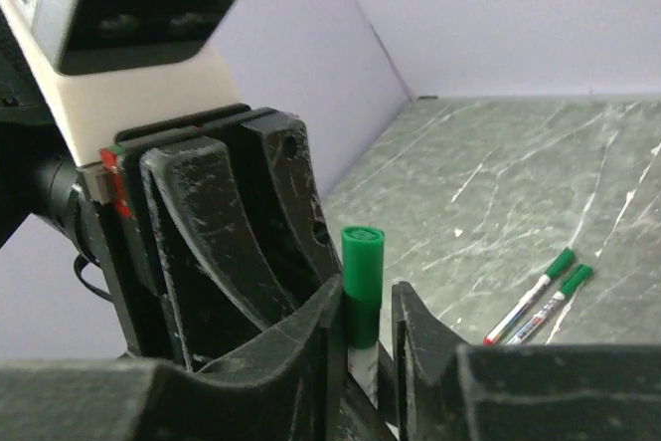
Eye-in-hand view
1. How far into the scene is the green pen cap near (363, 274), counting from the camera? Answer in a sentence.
The estimated depth of the green pen cap near (363, 274) from the camera is 12.4 centimeters.
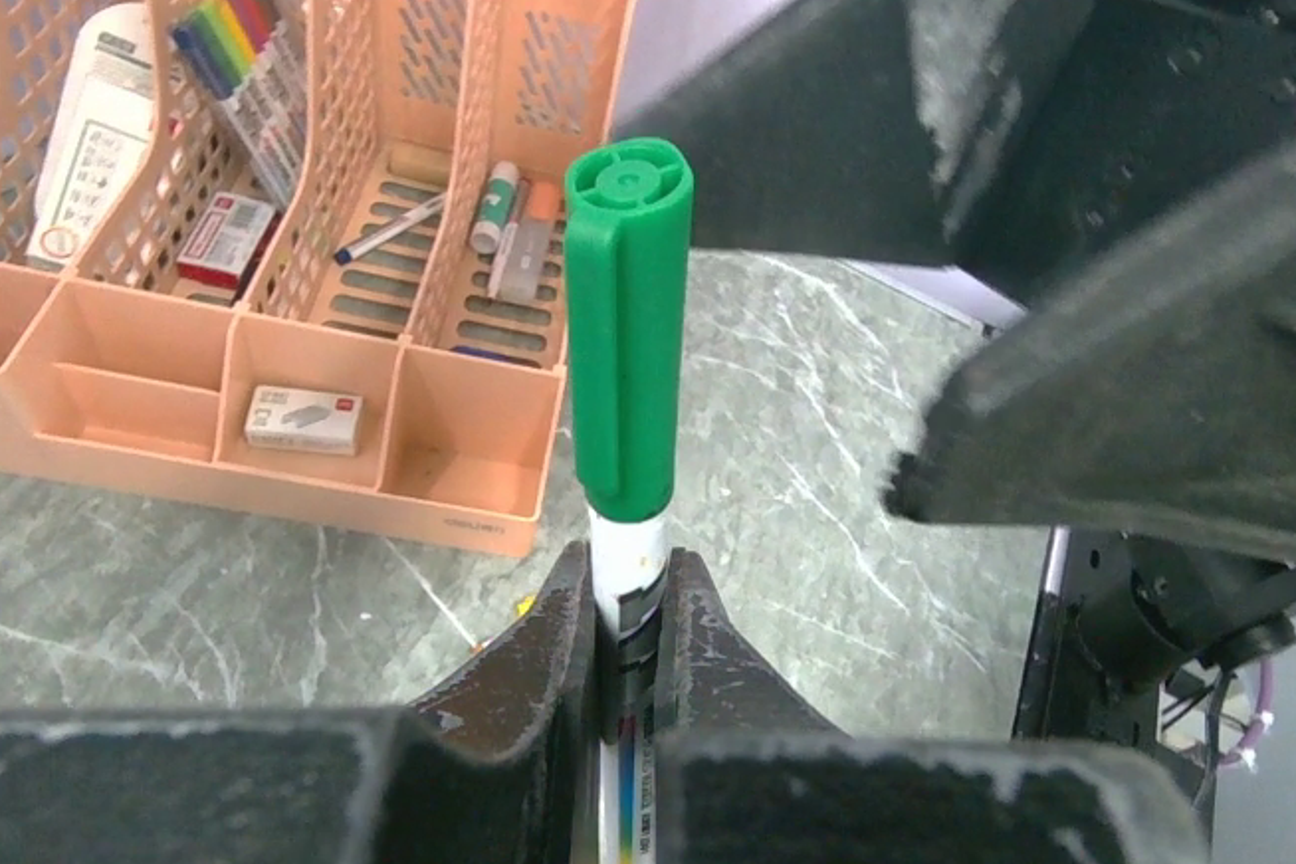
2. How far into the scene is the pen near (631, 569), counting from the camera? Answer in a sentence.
The estimated depth of the pen near (631, 569) from the camera is 11.0 centimeters.
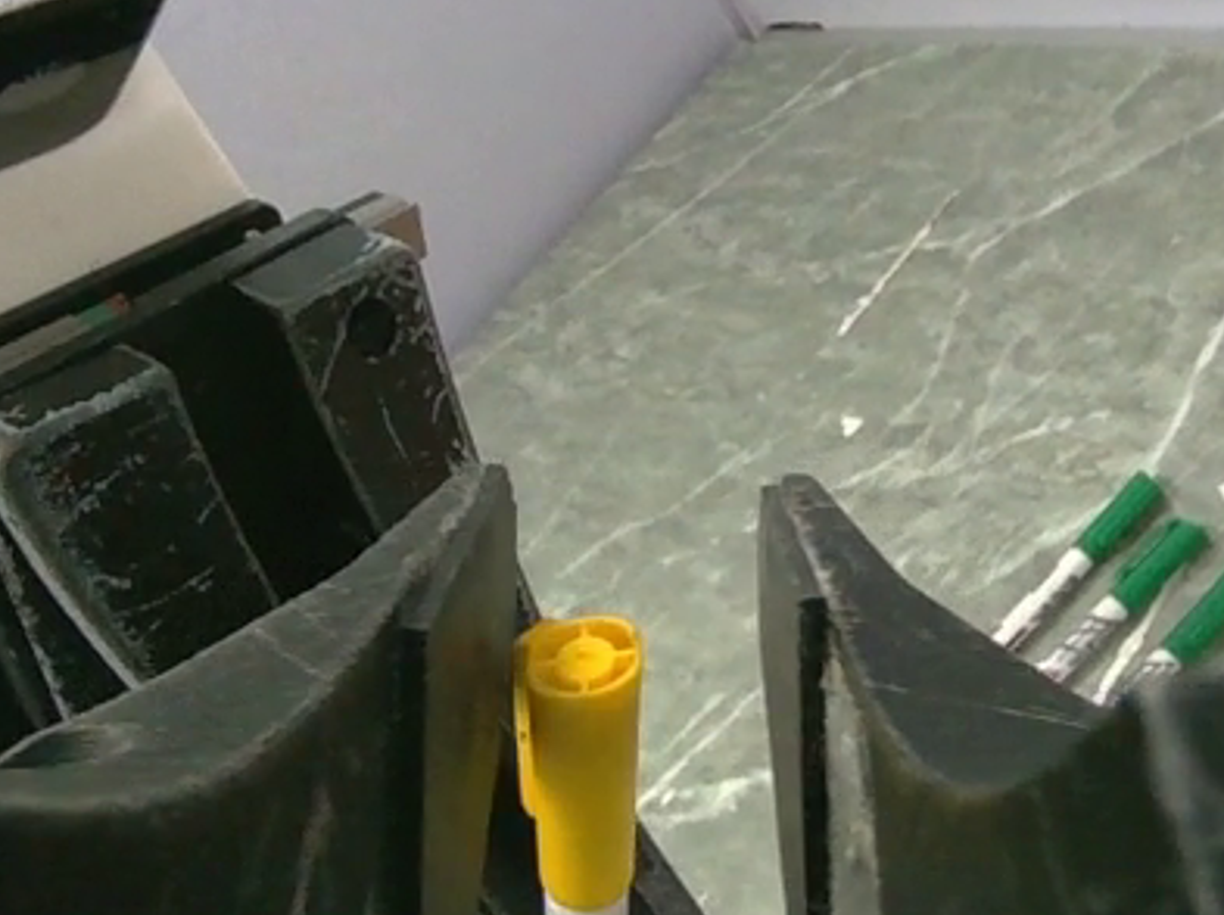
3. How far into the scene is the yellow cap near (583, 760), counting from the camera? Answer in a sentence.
The estimated depth of the yellow cap near (583, 760) from the camera is 14.1 centimeters.
